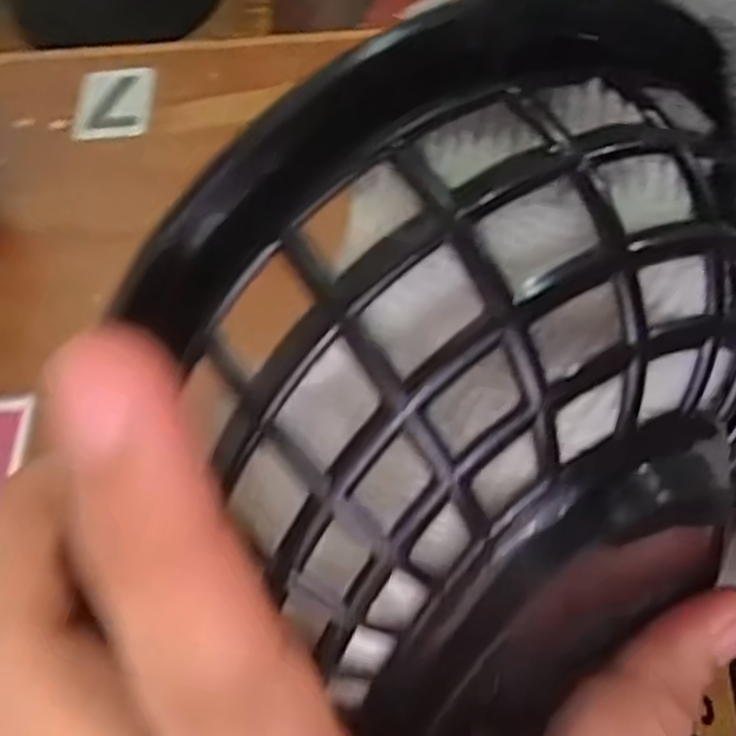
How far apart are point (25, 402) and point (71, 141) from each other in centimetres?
18.6

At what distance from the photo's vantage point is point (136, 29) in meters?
0.949

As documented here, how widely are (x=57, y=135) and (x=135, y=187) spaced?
2.78 inches

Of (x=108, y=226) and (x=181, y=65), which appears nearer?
(x=108, y=226)

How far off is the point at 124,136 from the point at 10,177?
2.81 inches

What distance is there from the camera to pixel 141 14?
93.4 centimetres

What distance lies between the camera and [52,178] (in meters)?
0.464

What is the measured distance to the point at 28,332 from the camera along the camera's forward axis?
400 mm

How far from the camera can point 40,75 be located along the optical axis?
0.511m

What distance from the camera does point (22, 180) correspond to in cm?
45.9

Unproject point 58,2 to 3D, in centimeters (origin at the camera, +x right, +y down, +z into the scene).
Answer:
(-35.9, -42.3, 90.6)

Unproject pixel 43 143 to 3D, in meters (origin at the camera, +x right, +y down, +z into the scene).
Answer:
(-0.200, -0.138, 0.478)

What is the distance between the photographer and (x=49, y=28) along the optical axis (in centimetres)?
92.8

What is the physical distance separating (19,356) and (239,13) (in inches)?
28.11

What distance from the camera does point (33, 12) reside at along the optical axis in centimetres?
91.1

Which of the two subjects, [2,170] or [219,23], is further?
[219,23]

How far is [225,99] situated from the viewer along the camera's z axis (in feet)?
1.623

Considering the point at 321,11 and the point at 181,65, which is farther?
the point at 321,11

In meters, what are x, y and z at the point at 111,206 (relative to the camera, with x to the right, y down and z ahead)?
(-0.150, -0.095, 0.454)

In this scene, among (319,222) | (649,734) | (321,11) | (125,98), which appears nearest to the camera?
(319,222)

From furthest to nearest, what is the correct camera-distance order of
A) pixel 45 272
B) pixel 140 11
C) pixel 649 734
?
pixel 140 11
pixel 45 272
pixel 649 734

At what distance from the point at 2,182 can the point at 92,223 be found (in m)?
0.062

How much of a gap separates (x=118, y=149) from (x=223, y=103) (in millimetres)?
72
